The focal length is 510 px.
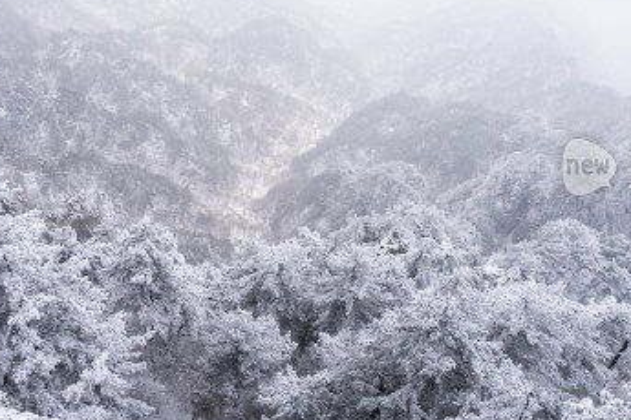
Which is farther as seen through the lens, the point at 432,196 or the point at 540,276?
the point at 432,196

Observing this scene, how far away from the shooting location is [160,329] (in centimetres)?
1866

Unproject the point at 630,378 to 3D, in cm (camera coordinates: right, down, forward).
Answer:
(1066, 582, 2088)

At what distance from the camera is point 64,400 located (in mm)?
12245

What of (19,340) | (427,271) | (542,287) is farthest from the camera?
(427,271)

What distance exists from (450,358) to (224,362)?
970 centimetres

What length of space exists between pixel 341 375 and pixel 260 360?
5589 millimetres

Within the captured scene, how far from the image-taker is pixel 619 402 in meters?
7.87

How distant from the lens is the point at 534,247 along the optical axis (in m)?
37.6

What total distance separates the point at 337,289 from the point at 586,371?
8.62 meters

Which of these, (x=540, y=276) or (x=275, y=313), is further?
(x=540, y=276)

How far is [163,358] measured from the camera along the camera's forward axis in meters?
20.9

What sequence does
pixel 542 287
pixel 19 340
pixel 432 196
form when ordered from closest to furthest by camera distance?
pixel 19 340, pixel 542 287, pixel 432 196

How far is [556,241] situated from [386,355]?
86.5 ft

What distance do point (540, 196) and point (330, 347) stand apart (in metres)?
50.0

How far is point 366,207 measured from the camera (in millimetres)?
68846

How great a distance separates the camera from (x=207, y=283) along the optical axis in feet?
83.7

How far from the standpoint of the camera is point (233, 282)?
24419mm

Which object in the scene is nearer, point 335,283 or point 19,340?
point 19,340

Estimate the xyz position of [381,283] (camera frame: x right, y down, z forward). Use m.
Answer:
(2.14, 2.70, 20.44)

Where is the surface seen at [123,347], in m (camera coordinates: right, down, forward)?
(-5.54, 3.82, 14.02)

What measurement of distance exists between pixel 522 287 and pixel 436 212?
29598mm

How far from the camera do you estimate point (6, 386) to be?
39.3ft
